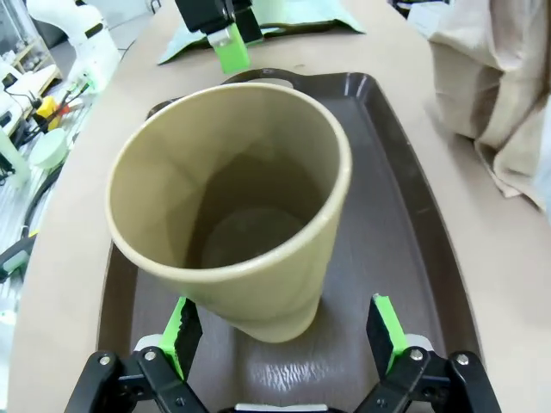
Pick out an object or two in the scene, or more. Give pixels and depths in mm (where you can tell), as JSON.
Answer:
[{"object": "tan cloth", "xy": [491, 103]}, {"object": "cup", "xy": [233, 190], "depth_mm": 148}]

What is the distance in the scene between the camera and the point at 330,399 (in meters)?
0.189

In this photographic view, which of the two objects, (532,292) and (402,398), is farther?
(532,292)

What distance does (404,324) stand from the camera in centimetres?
21.0

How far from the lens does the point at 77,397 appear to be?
2.79 inches

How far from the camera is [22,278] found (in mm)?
447

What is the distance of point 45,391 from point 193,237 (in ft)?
0.829

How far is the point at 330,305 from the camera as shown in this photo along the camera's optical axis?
0.227 m

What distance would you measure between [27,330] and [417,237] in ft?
1.325

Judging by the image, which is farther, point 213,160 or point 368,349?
point 368,349

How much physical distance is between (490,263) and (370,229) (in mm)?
114

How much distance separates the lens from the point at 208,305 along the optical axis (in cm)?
9.9

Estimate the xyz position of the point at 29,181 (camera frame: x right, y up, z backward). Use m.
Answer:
(-0.627, 0.082, -0.602)

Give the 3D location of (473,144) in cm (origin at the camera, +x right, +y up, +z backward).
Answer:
(21.8, 7.9, -30.0)

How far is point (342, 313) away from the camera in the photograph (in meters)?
0.223

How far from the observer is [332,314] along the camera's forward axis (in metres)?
0.223

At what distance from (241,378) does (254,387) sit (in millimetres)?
12

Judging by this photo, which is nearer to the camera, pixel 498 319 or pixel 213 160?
pixel 213 160
